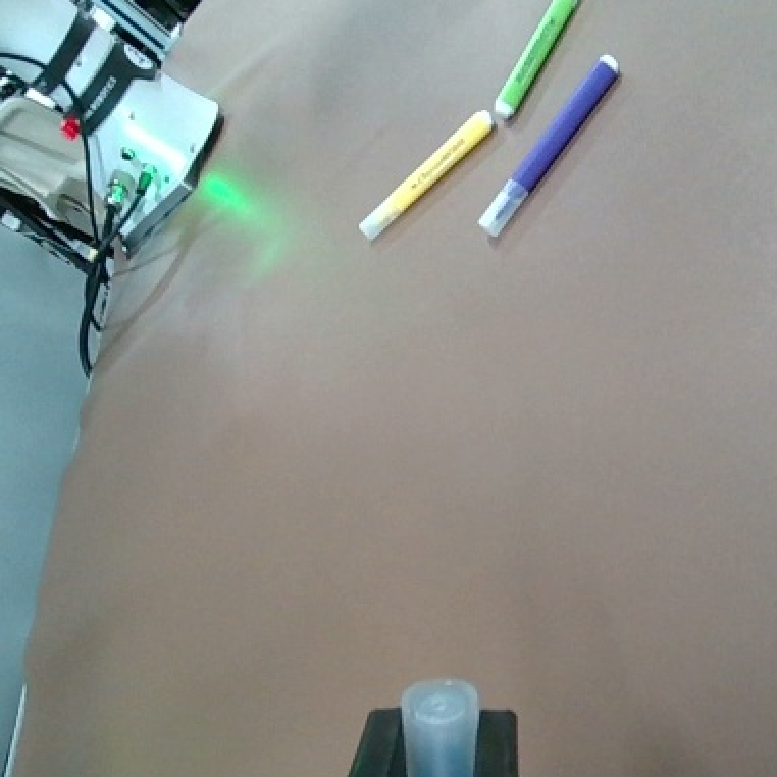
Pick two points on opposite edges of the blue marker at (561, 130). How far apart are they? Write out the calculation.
Physical size ≈ 13.4 cm
Endpoints: (486, 231), (614, 60)
Apparent size = √((614 − 486)² + (231 − 60)²) = 214 px
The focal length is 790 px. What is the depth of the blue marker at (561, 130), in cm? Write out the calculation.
Depth = focal length × physical size / apparent size = 790 × 13.4 / 214 = 49.5 cm
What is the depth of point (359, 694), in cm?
42.8
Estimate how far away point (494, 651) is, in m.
0.38
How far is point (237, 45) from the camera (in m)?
1.21
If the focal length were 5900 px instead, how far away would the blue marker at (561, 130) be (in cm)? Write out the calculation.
Depth = focal length × physical size / apparent size = 5900 × 13.4 / 214 = 369.4 cm
